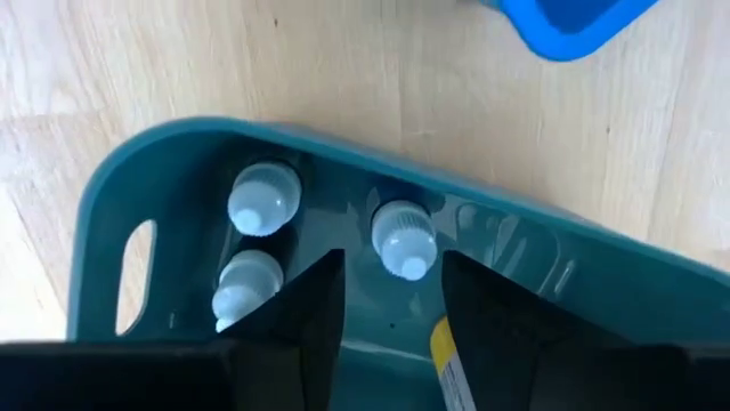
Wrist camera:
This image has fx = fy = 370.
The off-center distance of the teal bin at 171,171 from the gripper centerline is 56 millimetres to the left.
